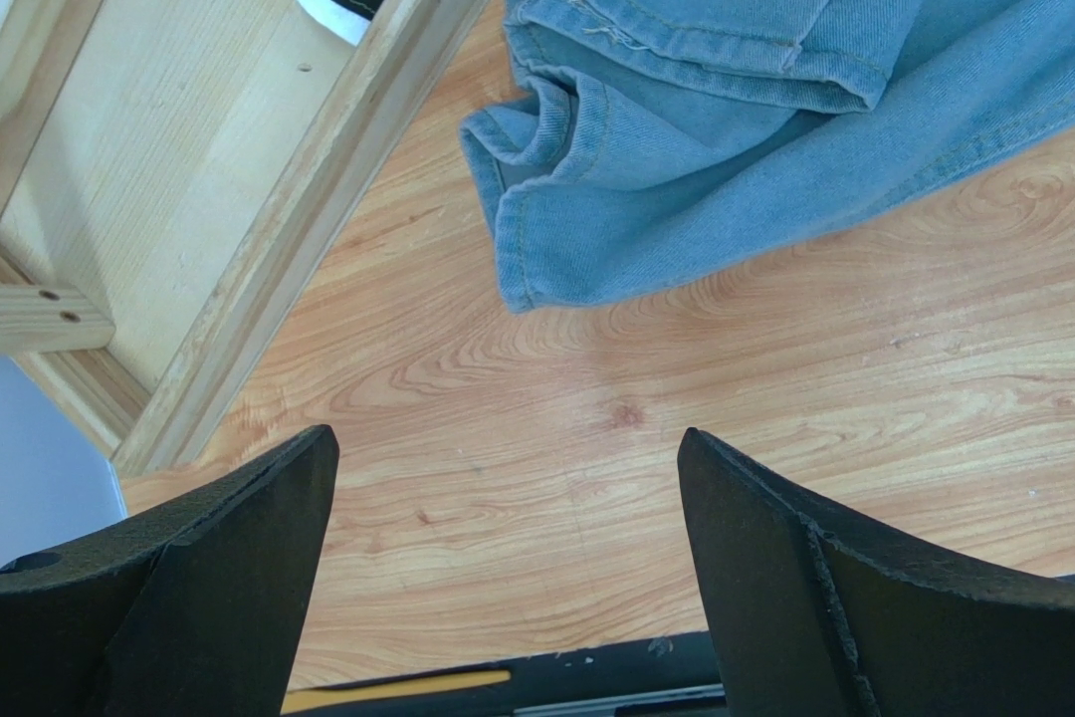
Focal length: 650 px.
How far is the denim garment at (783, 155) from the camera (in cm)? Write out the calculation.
True size ≈ 24.4 cm
Edges: (466, 155), (1010, 155)
Size in the image = 1010 − 466 = 544 px
Distance from the camera = focal length × true size ÷ size in the image = 650 × 24.4 ÷ 544 = 29.2 cm
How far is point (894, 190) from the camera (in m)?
0.277
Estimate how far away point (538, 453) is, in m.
0.349
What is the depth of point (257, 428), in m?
0.403
